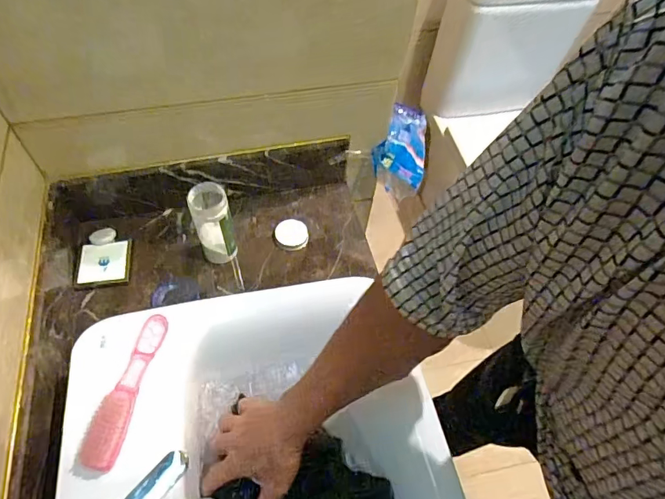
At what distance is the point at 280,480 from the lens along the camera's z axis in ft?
1.71

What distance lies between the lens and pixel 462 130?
1.42 metres

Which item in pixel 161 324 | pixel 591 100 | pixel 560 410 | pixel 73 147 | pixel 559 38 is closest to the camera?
pixel 591 100

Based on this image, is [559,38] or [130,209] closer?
[130,209]

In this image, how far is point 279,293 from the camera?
0.66 m

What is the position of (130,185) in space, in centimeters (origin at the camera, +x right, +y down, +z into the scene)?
(-35.0, -11.1, 76.6)

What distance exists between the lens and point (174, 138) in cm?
73.3

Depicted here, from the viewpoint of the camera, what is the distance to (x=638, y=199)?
0.837 ft

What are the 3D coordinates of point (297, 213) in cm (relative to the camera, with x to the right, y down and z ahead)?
(-6.6, -6.6, 84.5)

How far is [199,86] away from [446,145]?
1.07 m

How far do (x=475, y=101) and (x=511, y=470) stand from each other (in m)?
1.11

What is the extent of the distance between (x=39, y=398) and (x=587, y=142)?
2.133ft

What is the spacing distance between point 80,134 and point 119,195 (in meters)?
0.13

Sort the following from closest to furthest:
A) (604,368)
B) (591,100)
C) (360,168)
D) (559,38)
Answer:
(591,100) < (604,368) < (360,168) < (559,38)

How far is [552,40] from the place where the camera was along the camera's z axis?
141.2 cm

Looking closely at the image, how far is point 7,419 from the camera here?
501 millimetres

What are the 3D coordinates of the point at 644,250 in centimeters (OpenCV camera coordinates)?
(15.9, 0.1, 24.6)

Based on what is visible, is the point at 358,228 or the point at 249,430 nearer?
the point at 249,430

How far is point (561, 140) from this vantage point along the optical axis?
0.940ft

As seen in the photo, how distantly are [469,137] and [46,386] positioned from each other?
4.166 feet

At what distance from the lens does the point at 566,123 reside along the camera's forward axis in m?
0.28

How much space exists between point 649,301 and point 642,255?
0.03m

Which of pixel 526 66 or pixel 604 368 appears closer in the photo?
pixel 604 368
